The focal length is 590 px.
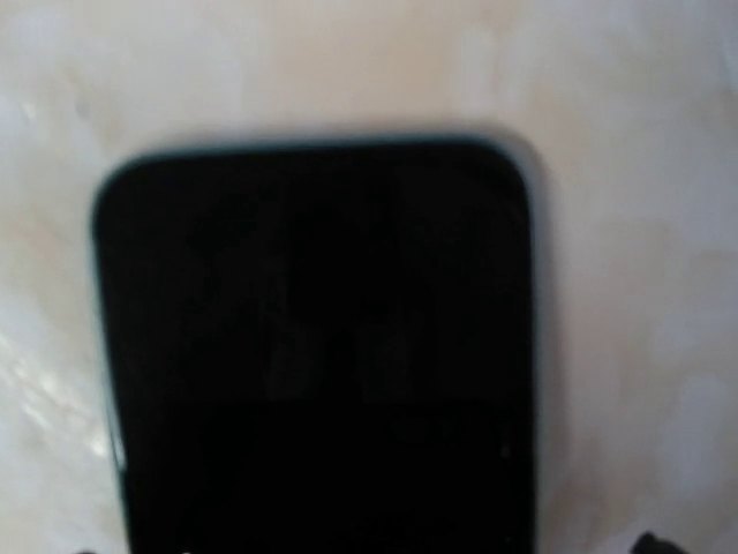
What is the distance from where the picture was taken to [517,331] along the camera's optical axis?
0.310 feet

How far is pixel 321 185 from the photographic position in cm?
9.1

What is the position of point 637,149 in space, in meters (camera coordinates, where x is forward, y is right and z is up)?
(0.095, 0.047, 0.022)

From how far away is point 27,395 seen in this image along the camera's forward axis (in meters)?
0.098

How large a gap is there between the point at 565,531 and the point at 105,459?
87mm

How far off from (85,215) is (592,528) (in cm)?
10.9

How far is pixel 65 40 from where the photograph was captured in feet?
0.298

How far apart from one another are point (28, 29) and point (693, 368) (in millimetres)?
135

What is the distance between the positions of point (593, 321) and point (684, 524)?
0.160 feet

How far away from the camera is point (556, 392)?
0.328ft

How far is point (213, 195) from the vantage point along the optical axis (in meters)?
0.090

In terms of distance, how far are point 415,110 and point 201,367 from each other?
55 millimetres

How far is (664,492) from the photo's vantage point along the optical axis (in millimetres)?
103

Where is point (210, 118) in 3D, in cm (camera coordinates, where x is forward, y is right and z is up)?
(9.3, -2.5, 2.6)

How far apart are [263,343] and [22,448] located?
0.173 feet

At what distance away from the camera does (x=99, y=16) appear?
3.57 inches

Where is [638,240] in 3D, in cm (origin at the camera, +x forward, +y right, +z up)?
(9.7, 4.8, 0.6)

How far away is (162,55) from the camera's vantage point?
0.301ft
